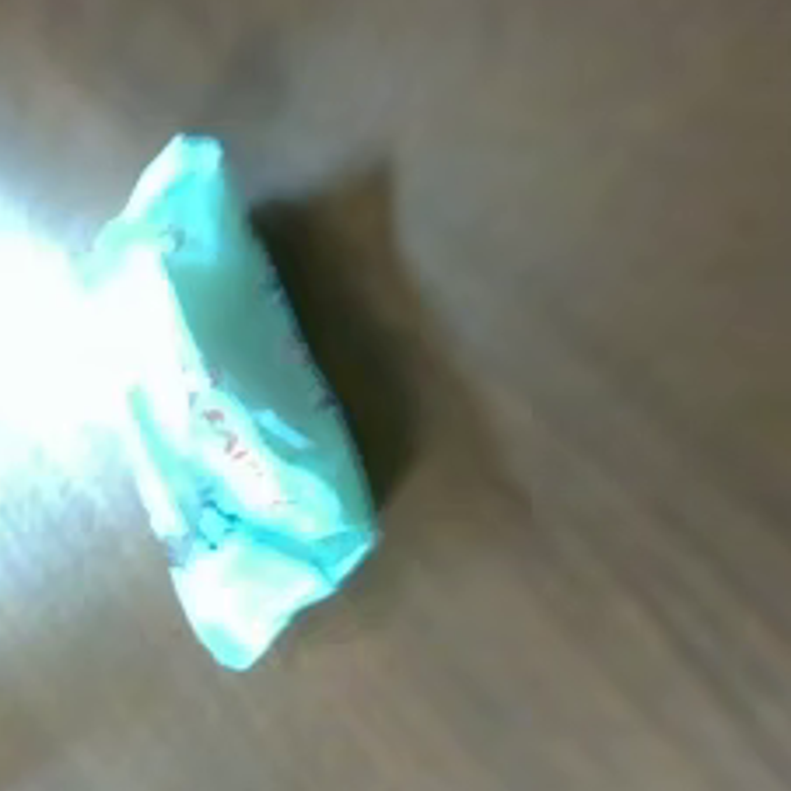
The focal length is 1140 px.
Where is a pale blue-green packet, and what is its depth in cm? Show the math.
Position in the image: (232, 428)
Opposite edges: (139, 182), (300, 611)
Size in pixels = sqrt((300 - 139)^2 + (611 - 182)^2) = 458 px
Actual size ≈ 12.2 cm
Depth = focal length * actual size / size in pixels = 1140 * 12.2 / 458 = 30.4 cm
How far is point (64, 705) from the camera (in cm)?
37.2
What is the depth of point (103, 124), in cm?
35.8
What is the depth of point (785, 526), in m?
0.245
